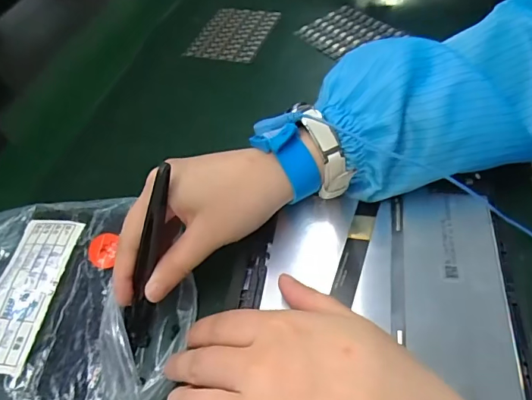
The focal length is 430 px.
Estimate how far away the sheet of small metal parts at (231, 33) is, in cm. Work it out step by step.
Edge pixels: (183, 55), (280, 13)
Actual span ≈ 12.1 cm
Span in pixels = √((280 − 183)² + (55 − 13)²) = 106 px
Distance from the camera = focal length × actual span ÷ span in pixels = 430 × 12.1 ÷ 106 = 49.1 cm
